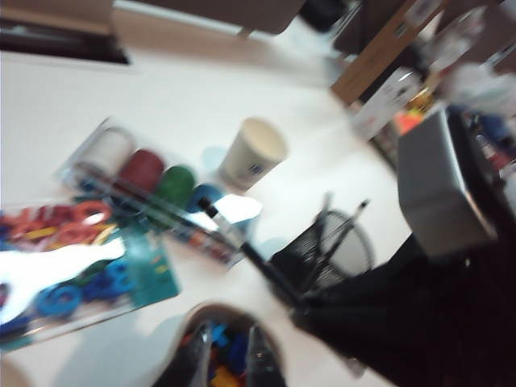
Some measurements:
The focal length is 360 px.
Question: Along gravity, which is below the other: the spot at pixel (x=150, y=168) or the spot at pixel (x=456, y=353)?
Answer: spot at pixel (x=150, y=168)

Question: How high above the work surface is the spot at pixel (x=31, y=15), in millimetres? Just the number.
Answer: 0

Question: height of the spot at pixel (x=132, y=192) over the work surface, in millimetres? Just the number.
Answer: 34

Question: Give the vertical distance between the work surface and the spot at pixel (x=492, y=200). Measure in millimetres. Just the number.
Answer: 301

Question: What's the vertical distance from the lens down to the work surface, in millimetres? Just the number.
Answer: 343

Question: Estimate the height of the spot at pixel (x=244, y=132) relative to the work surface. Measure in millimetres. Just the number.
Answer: 87

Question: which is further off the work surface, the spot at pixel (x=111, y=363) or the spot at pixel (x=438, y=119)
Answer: spot at pixel (x=438, y=119)

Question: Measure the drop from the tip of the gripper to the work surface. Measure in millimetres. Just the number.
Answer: 257

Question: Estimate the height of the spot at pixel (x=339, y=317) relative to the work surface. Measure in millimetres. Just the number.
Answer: 203

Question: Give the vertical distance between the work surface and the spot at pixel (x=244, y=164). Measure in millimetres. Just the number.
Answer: 56

